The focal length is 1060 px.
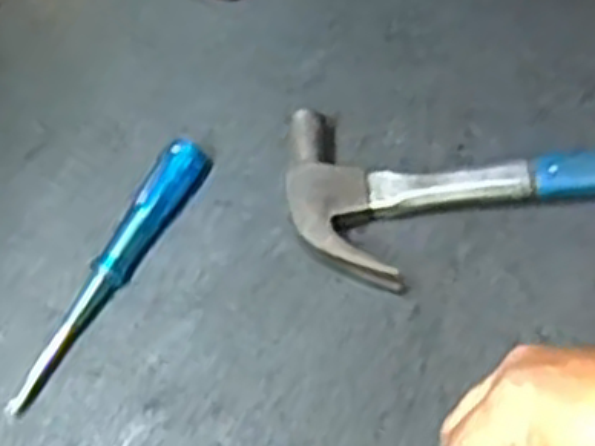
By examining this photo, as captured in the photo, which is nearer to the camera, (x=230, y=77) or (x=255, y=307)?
(x=255, y=307)

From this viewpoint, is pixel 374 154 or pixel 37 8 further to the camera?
pixel 37 8

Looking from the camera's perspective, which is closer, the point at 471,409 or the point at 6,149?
the point at 471,409

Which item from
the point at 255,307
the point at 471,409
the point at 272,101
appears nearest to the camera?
the point at 471,409

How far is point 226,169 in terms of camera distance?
0.727m

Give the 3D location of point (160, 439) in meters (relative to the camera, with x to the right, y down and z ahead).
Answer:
(-0.081, 0.129, 0.639)

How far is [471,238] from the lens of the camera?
68.7 cm

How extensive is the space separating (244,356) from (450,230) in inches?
6.15

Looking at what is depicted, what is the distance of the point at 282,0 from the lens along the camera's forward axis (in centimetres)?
77.9

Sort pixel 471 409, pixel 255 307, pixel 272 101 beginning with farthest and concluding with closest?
pixel 272 101 > pixel 255 307 > pixel 471 409

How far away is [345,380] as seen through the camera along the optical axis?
64.3cm

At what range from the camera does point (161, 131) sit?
0.736 meters

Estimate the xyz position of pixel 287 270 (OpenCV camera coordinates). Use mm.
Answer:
(-6, 30, 681)

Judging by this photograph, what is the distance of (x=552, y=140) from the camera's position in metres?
0.720

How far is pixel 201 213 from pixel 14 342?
0.474 feet

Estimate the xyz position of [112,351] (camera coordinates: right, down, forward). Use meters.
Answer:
(-0.115, 0.080, 0.668)

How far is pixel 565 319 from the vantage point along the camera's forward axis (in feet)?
2.138

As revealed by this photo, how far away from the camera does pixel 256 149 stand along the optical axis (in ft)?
2.395

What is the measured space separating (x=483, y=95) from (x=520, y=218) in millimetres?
99

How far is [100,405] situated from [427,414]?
7.78 inches

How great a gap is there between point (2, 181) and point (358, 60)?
0.846ft

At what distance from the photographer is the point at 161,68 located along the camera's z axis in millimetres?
752

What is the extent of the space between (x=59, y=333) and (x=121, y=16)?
0.244 meters
